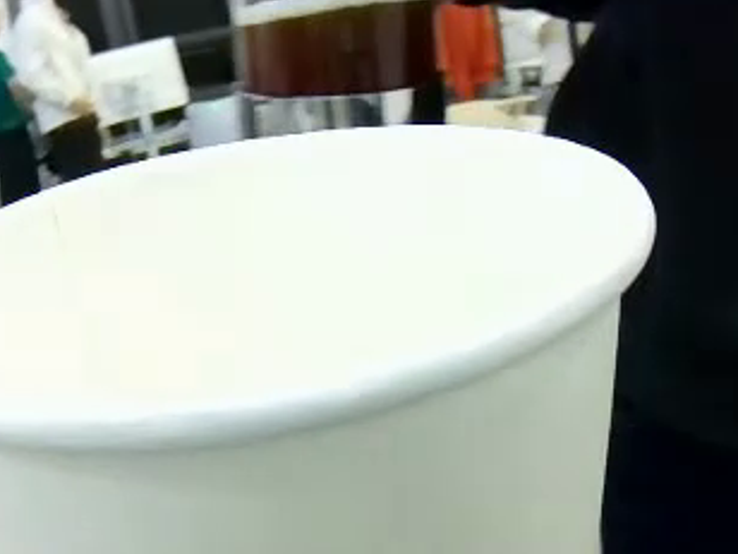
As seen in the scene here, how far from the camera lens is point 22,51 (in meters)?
3.941

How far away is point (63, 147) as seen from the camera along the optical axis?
13.435 ft

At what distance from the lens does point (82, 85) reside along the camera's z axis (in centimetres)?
409.9

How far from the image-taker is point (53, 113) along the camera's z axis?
4028 mm

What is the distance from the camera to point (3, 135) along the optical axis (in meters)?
4.331

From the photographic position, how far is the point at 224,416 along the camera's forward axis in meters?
0.056
